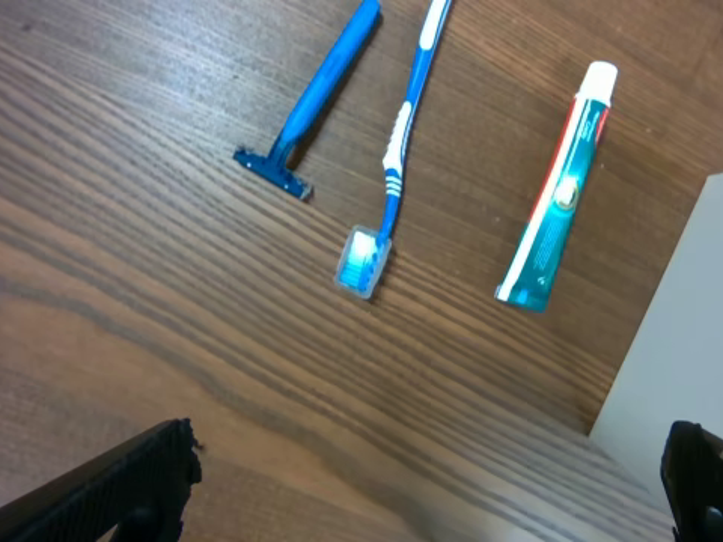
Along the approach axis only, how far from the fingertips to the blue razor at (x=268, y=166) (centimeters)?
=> 18.5
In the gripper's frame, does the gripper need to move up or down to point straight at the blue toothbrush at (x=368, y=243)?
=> down
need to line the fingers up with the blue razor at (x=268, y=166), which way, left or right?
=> left
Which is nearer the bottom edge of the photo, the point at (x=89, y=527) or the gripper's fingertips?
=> the point at (x=89, y=527)
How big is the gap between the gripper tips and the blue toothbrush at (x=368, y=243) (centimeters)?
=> 17.9
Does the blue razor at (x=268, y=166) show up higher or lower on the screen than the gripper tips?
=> higher
